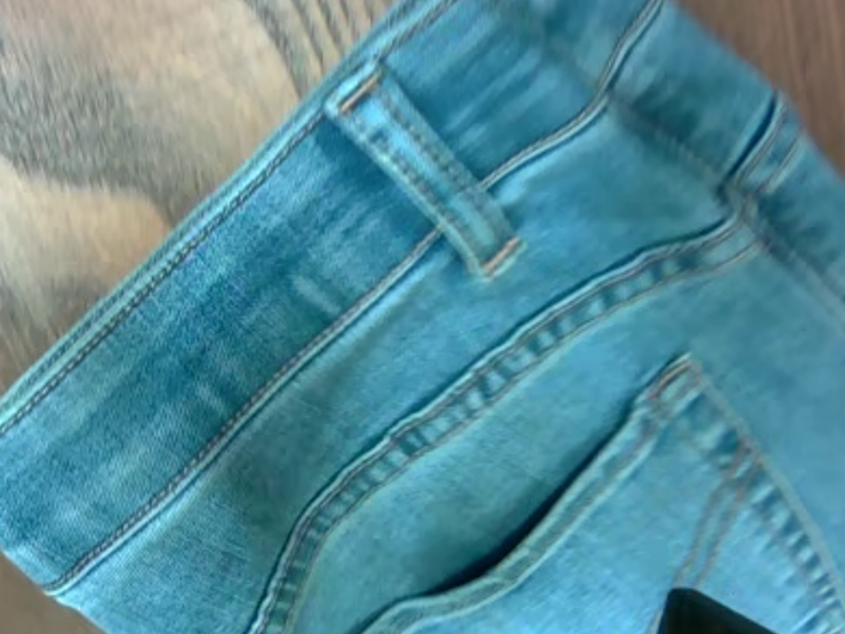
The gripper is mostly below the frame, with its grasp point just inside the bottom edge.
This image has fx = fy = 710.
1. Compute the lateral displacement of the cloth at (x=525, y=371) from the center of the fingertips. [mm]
right: 54
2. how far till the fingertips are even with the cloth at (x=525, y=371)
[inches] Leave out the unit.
3.8
